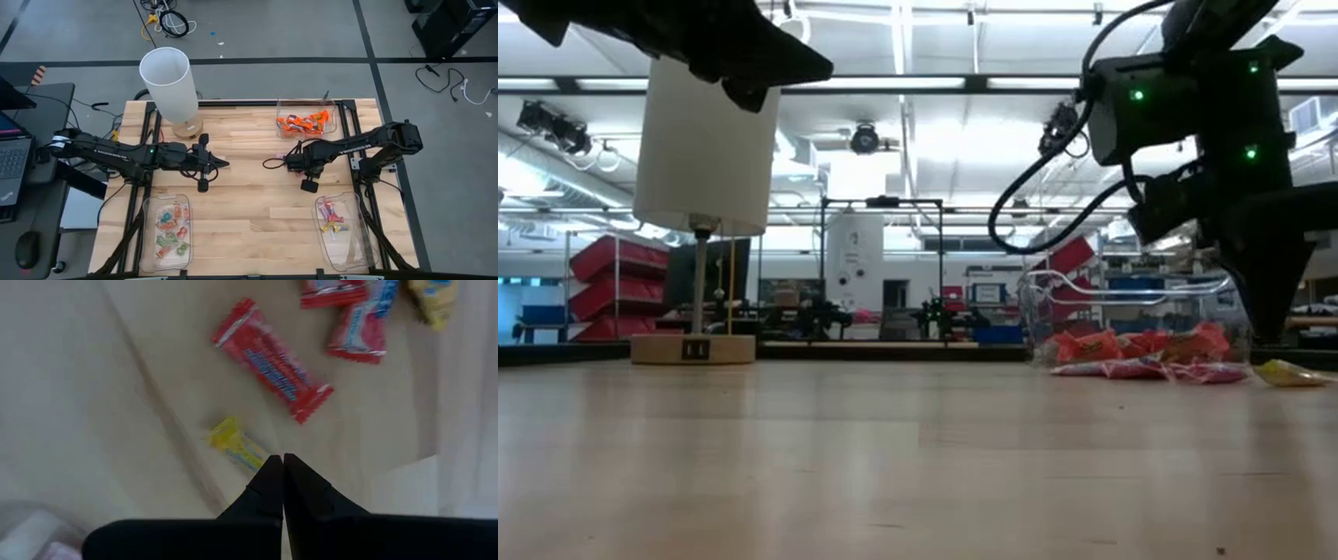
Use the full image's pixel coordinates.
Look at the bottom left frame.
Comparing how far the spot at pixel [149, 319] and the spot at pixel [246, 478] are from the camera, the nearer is the spot at pixel [149, 319].
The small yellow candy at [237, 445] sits 13.9 cm from the camera.
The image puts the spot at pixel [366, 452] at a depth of 15.1 cm.
